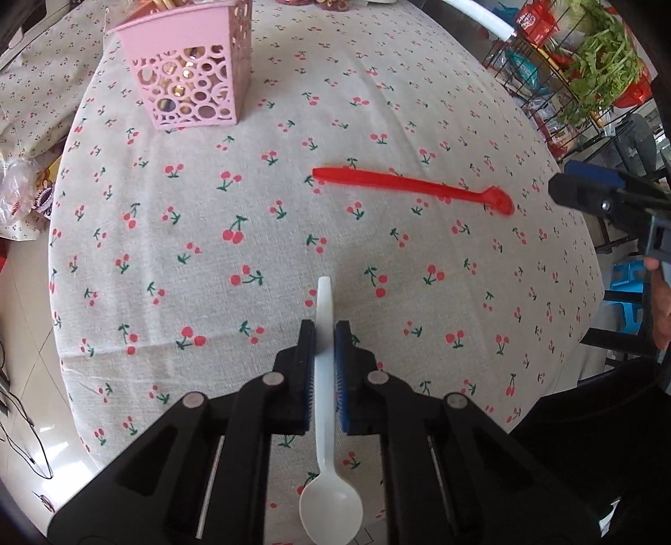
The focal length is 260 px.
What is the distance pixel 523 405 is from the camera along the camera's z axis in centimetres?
13.5

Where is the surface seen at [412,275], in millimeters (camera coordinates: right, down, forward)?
(55, 7, 154)

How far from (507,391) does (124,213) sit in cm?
29.6

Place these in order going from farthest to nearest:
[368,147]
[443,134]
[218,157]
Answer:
1. [443,134]
2. [368,147]
3. [218,157]

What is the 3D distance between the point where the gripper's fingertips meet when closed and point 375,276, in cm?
4.5

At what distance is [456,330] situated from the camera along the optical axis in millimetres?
148

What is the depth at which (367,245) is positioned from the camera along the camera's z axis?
15.3 centimetres

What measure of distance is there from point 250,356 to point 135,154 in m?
0.166

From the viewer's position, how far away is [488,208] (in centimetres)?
18.3

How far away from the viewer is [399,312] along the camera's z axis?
0.146 meters

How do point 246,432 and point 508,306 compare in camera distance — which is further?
point 508,306

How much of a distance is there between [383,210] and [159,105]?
0.570ft

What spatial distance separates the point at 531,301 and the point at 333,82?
257 millimetres

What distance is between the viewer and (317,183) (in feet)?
0.521

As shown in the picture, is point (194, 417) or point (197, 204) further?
point (197, 204)

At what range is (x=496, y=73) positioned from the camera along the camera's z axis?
0.360 m

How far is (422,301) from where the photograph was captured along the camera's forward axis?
0.150 meters

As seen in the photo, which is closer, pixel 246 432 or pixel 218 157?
pixel 246 432

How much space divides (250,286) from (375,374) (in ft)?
0.277

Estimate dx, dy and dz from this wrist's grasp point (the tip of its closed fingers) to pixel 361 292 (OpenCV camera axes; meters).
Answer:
(0.022, -0.019, 0.015)

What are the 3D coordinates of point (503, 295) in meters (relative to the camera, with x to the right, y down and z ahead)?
(0.136, 0.024, 0.160)

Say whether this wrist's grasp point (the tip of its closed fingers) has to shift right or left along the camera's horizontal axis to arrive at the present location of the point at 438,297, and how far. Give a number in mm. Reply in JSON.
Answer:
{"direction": "right", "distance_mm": 73}

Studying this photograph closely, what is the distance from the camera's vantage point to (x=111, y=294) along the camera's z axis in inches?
4.57

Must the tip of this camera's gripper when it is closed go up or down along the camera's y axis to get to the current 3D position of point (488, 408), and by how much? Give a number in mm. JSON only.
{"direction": "down", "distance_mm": 67}

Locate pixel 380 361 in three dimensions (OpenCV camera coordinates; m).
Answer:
(0.032, 0.055, 0.136)

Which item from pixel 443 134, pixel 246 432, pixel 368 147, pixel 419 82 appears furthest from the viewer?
pixel 419 82

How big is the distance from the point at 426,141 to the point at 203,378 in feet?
0.769
